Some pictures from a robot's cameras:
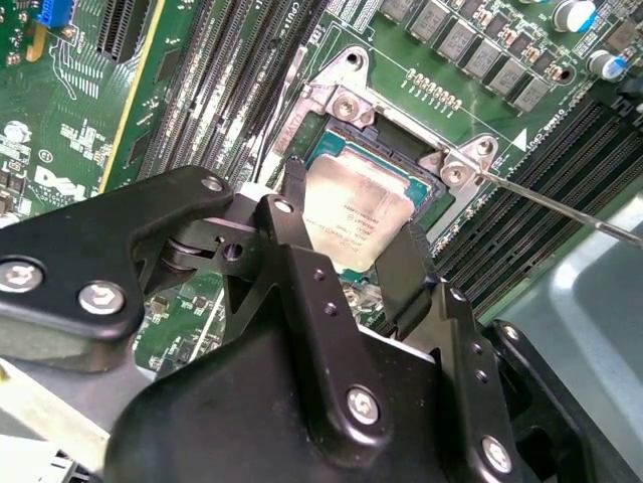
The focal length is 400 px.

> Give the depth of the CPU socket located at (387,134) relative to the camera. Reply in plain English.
The camera depth at the CPU socket located at (387,134) is 0.140m.
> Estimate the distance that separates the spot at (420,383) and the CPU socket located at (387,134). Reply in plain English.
The spot at (420,383) and the CPU socket located at (387,134) sit about 0.089m from each other.
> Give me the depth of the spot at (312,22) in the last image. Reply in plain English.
In camera coordinates, the spot at (312,22) in the last image has a depth of 0.122m.
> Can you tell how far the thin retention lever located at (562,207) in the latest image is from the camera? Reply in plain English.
Looking through the camera, the thin retention lever located at (562,207) in the latest image is about 0.109m away.
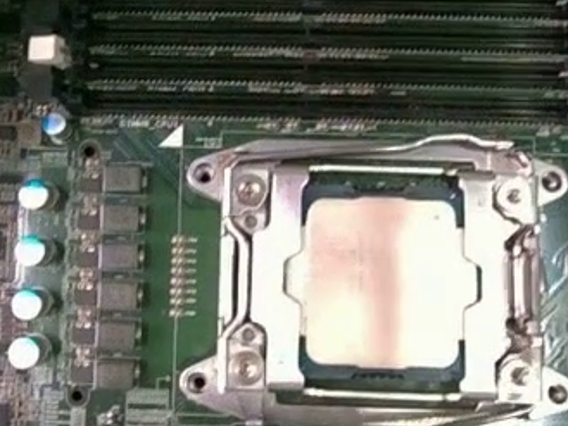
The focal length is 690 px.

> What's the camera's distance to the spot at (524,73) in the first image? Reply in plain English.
The image puts the spot at (524,73) in the first image at a depth of 0.126m.
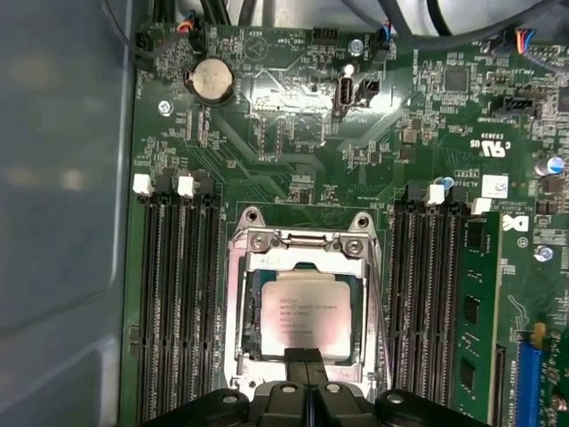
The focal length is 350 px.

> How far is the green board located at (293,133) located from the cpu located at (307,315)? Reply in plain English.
The distance of the green board located at (293,133) from the cpu located at (307,315) is about 0.090m.
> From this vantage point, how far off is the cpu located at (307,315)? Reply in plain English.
Seen from the camera, the cpu located at (307,315) lies at a depth of 0.170m.
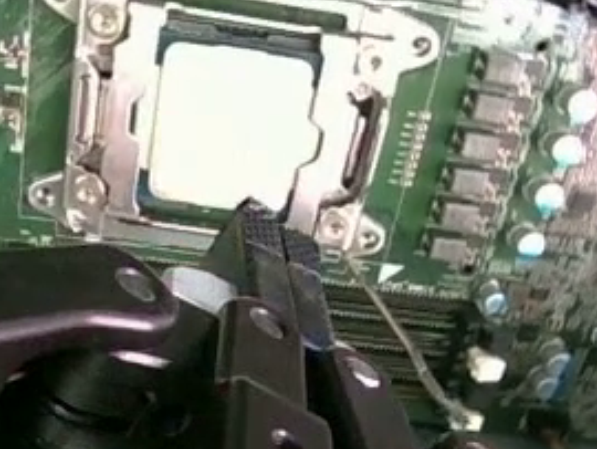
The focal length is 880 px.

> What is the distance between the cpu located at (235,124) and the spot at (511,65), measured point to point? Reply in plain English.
Straight-line distance, the cpu located at (235,124) to the spot at (511,65): 0.072m.
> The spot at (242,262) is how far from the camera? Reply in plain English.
The spot at (242,262) sits 0.143m from the camera.
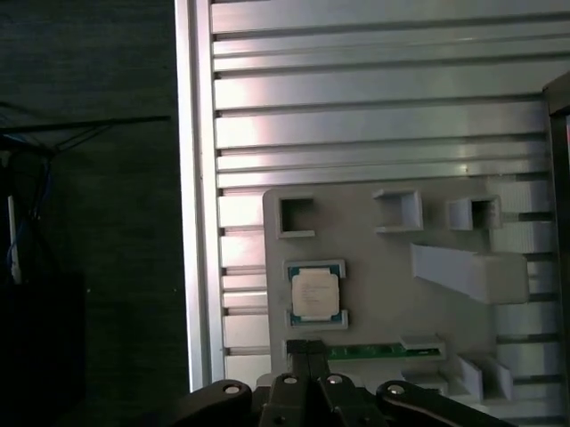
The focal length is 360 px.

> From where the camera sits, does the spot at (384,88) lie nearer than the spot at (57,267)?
yes
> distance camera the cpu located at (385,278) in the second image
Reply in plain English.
The depth of the cpu located at (385,278) in the second image is 0.179m.
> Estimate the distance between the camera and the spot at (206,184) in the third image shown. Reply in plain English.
Seen from the camera, the spot at (206,184) in the third image shown lies at a depth of 0.160m.
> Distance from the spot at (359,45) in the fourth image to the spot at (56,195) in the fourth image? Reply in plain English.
Going straight from the spot at (56,195) in the fourth image to the spot at (359,45) in the fourth image covers 0.091m.
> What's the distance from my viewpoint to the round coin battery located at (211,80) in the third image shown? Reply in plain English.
Looking through the camera, the round coin battery located at (211,80) in the third image shown is about 0.172m away.
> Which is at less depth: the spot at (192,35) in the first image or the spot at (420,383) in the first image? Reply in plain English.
Between the spot at (420,383) in the first image and the spot at (192,35) in the first image, the nearer to the camera turns out to be the spot at (420,383) in the first image.
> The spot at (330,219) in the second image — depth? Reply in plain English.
The estimated depth of the spot at (330,219) in the second image from the camera is 0.180m.
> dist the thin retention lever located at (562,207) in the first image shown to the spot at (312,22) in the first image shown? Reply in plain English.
Going straight from the thin retention lever located at (562,207) in the first image shown to the spot at (312,22) in the first image shown covers 0.091m.
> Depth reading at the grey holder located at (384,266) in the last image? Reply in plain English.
The camera depth at the grey holder located at (384,266) in the last image is 0.342m.
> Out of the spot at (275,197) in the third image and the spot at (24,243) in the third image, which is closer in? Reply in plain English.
Measured from the camera, the closer of the spot at (275,197) in the third image and the spot at (24,243) in the third image is the spot at (24,243) in the third image.
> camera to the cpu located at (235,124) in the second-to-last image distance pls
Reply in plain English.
From where the picture was taken, the cpu located at (235,124) in the second-to-last image is about 0.234m away.
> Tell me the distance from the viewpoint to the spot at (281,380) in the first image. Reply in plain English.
The spot at (281,380) in the first image is at a depth of 0.066m.
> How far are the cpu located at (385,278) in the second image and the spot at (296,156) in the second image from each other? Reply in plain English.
Taking depth into account, the cpu located at (385,278) in the second image and the spot at (296,156) in the second image are 0.040m apart.
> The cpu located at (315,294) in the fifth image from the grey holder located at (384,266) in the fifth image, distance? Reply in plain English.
As the crow flies, the cpu located at (315,294) in the fifth image to the grey holder located at (384,266) in the fifth image is 0.073m.
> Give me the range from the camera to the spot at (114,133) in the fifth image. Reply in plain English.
The camera sees the spot at (114,133) in the fifth image at a depth of 1.220m.
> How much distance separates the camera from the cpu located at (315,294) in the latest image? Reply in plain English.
From where the picture was taken, the cpu located at (315,294) in the latest image is about 0.327m away.
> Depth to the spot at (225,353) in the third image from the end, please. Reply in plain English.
The distance from the camera to the spot at (225,353) in the third image from the end comes out to 0.177m.
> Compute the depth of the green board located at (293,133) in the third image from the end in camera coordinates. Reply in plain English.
By my estimate, the green board located at (293,133) in the third image from the end is 0.178m from the camera.
